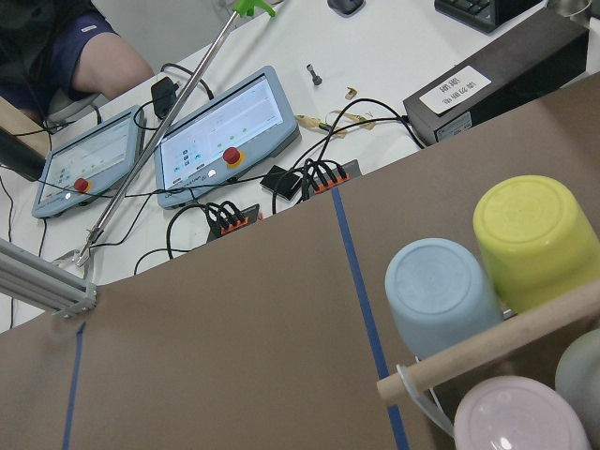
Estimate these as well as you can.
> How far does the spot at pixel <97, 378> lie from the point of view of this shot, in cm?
Around 54.9 cm
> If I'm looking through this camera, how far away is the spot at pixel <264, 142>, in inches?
Around 29.5 in
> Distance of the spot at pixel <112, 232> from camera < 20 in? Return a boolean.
False
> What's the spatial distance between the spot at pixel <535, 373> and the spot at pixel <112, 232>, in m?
Around 0.776 m
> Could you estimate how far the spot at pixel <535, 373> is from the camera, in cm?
Around 34.6 cm
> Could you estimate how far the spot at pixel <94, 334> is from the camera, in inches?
Around 23.3 in
